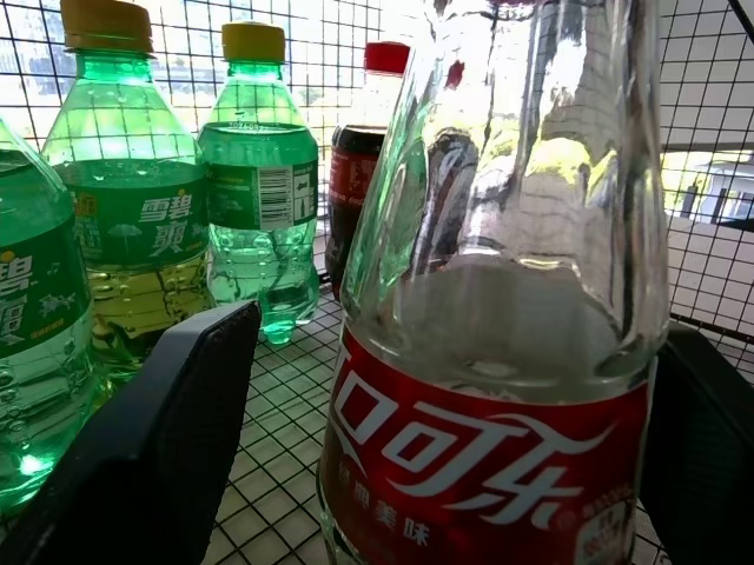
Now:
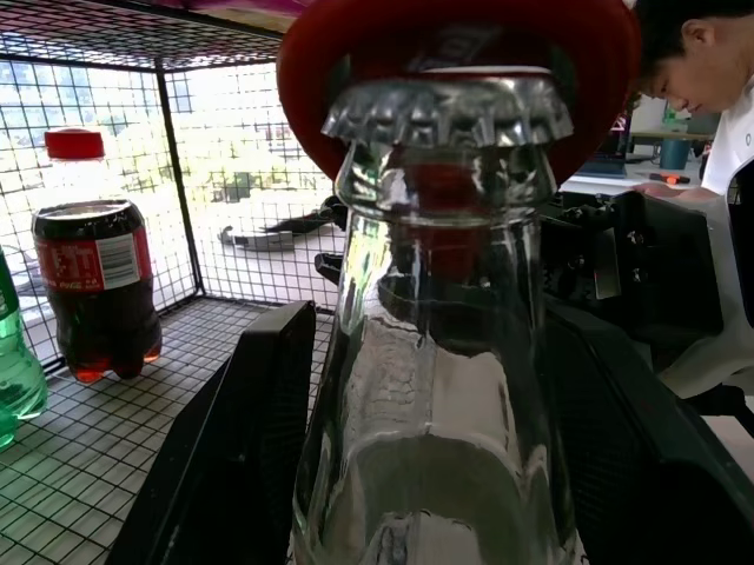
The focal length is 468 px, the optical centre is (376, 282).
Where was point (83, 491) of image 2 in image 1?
hidden
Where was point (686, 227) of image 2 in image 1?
out of view
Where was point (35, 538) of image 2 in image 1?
hidden
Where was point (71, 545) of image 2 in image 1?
hidden
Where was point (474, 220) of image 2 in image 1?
out of view
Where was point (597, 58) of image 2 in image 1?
out of view
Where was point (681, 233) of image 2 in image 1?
out of view
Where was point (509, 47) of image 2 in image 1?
out of view
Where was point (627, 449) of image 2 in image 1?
on the gripper
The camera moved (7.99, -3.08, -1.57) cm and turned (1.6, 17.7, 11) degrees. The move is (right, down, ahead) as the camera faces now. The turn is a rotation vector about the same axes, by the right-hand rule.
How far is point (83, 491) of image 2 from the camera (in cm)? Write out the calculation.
Match in image 1: hidden, so can't triangulate
Estimated depth ≈ 21.7 cm
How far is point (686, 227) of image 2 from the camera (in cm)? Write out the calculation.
Match in image 1: out of view, so can't triangulate
Estimated depth ≈ 13.0 cm
